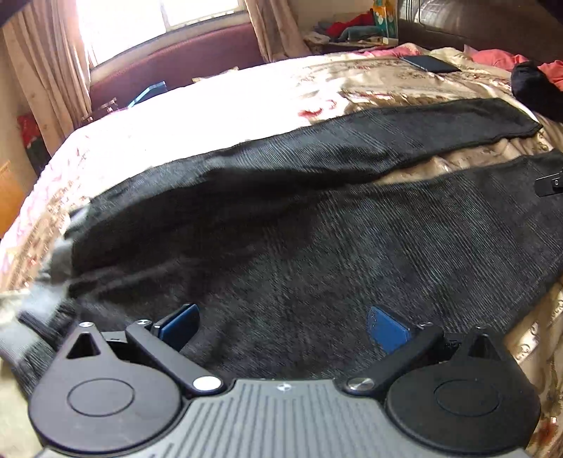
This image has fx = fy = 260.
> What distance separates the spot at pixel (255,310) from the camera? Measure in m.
About 0.177 m from the camera.
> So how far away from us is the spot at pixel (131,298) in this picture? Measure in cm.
Around 19.4 cm.
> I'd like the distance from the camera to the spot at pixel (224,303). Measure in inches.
About 7.2 in.
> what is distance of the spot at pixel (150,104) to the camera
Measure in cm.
The spot at pixel (150,104) sits about 84.3 cm away.
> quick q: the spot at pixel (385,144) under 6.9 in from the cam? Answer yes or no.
No.
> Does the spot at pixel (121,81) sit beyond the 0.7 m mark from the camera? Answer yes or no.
Yes.
